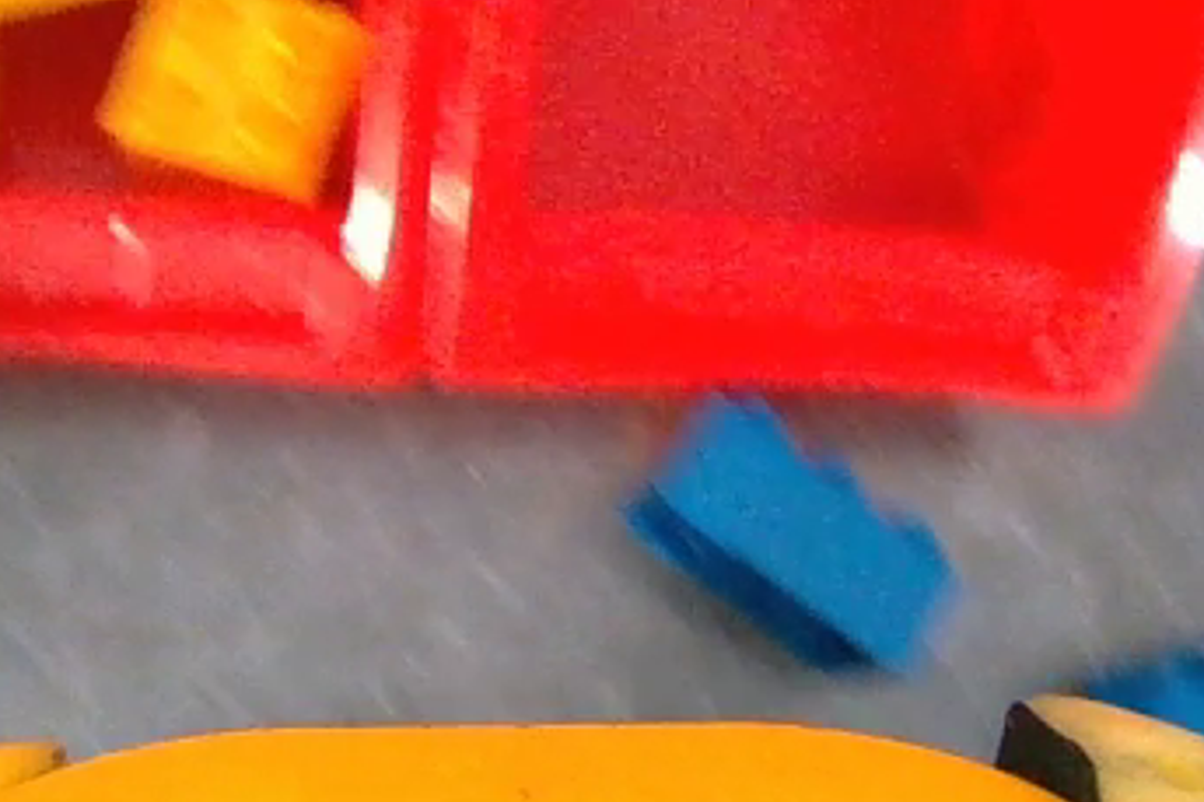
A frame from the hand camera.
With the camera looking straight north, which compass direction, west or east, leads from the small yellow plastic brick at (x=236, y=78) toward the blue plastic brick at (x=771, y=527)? east
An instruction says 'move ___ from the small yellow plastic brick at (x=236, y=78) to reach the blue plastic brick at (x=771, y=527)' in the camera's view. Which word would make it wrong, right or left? left
